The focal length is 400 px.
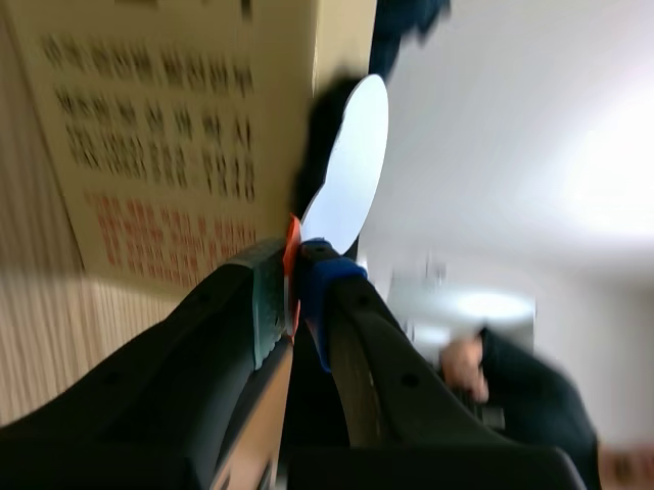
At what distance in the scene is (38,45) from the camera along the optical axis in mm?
126

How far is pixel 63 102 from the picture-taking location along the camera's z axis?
135mm

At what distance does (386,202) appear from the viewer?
7.226 ft

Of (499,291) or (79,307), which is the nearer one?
(79,307)

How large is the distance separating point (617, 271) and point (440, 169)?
3.848 feet

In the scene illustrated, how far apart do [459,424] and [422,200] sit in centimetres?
207.0

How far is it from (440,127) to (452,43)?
0.383m

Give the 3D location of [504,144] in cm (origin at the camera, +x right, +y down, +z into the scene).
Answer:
(64.2, -37.1, 149.6)

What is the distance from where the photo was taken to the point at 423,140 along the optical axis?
1620mm

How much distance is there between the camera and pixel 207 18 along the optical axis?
4.28 inches

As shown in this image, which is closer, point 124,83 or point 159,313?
point 124,83

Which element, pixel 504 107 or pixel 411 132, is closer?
pixel 504 107

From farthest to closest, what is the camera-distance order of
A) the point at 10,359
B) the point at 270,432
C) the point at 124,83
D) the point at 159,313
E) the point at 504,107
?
1. the point at 504,107
2. the point at 270,432
3. the point at 159,313
4. the point at 10,359
5. the point at 124,83

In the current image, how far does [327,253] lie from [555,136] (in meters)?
1.530

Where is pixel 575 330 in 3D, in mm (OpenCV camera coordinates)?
(1392, 503, 2272)

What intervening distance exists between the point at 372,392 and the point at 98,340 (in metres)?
0.185

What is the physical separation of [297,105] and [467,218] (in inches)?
83.55

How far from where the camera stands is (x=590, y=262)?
82.95 inches

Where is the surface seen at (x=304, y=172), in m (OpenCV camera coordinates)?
(-0.009, -0.022, 0.125)

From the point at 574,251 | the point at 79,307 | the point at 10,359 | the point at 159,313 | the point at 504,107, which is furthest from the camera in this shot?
the point at 574,251

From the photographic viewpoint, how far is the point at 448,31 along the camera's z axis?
3.732ft

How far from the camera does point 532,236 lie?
6.733 feet

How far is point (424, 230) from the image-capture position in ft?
7.801
